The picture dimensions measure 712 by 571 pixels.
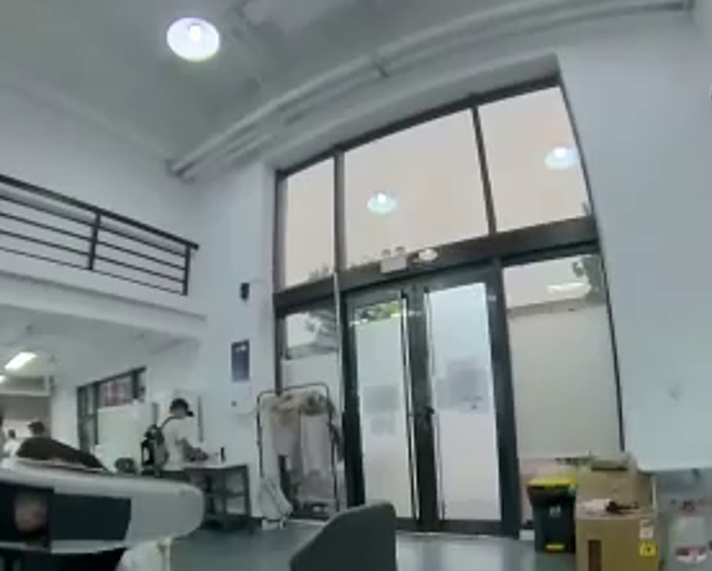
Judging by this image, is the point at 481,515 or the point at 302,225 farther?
the point at 302,225

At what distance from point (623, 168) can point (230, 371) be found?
13.551 ft

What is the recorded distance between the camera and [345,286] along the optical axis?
152.71 inches

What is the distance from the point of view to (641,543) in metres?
1.391

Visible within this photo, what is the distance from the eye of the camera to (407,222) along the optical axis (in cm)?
385.1

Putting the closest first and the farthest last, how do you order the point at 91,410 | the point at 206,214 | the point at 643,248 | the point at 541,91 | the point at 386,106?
the point at 643,248 < the point at 541,91 < the point at 386,106 < the point at 206,214 < the point at 91,410

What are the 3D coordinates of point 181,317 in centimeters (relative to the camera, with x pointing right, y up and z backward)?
(-197.6, -29.4, -432.2)

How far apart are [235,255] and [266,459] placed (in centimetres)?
226.3

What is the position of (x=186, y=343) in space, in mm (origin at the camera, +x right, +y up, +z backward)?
(-2055, -620, -4571)

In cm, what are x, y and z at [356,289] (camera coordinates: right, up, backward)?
(-0.2, -3.3, -385.0)

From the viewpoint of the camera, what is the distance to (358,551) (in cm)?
103.0

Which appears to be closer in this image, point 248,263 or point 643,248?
point 643,248

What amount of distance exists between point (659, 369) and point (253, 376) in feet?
11.798

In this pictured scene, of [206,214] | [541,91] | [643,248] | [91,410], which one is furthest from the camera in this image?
[91,410]

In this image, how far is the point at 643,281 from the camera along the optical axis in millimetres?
2433

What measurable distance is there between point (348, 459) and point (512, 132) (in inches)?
137.09

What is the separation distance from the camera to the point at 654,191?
2.566m

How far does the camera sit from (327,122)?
4.293m

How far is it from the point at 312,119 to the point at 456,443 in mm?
3710

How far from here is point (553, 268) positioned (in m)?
3.027

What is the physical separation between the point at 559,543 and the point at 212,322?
13.406ft

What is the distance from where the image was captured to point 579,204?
3.059 metres

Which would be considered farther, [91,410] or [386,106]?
[91,410]
